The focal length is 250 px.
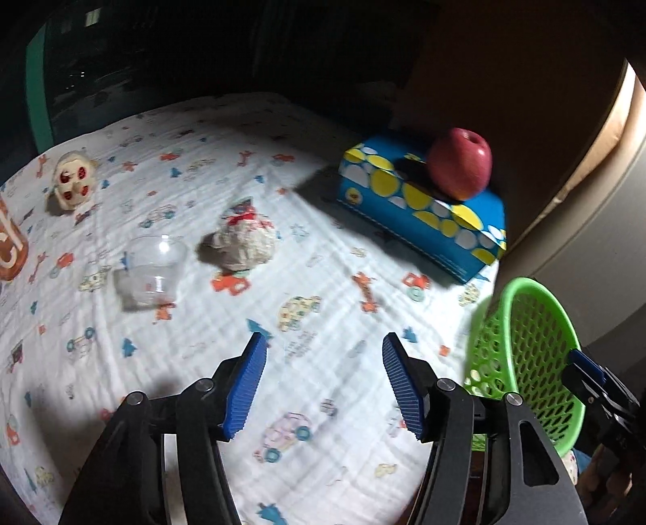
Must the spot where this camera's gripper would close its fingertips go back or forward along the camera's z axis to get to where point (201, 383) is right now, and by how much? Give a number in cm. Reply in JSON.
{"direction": "back", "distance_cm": 5.7}

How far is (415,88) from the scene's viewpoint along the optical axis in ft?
0.995

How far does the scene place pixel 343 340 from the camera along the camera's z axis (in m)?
0.227

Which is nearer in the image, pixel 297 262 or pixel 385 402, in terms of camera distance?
pixel 385 402

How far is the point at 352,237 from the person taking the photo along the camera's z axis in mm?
307

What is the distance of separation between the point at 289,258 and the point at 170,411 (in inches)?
8.51

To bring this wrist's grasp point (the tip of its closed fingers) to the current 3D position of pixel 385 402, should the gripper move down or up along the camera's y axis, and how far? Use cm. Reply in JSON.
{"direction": "down", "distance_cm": 7.9}

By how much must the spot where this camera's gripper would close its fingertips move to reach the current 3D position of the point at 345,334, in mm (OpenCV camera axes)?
(22, 22, 101)

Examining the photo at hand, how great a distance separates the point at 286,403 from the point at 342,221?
0.748 feet

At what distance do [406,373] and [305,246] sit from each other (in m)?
0.214

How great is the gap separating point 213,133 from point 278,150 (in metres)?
0.146

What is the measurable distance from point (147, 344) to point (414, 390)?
21.8cm

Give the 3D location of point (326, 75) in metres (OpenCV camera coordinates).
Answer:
(0.011, -0.517, 0.494)

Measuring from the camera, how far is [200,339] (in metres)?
0.197

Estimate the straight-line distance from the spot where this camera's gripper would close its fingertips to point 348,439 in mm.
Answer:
112

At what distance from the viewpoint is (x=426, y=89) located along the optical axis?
29.3 cm

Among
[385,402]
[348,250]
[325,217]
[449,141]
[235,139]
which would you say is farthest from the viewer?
[235,139]

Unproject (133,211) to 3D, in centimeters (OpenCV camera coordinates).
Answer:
(-25.3, -8.5, 25.4)

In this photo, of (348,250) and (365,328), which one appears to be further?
(348,250)

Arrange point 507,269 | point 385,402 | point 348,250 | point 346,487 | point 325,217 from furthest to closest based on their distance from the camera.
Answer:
point 507,269 → point 325,217 → point 348,250 → point 385,402 → point 346,487

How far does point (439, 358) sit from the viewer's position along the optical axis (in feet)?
0.753

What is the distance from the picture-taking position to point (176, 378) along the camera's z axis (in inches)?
6.74

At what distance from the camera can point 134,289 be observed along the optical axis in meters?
0.179

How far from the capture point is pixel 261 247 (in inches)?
9.11

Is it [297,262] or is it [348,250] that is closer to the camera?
[297,262]

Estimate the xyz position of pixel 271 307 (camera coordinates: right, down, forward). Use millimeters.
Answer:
(-48, 31, 232)

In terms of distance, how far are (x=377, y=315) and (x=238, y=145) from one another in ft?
1.202
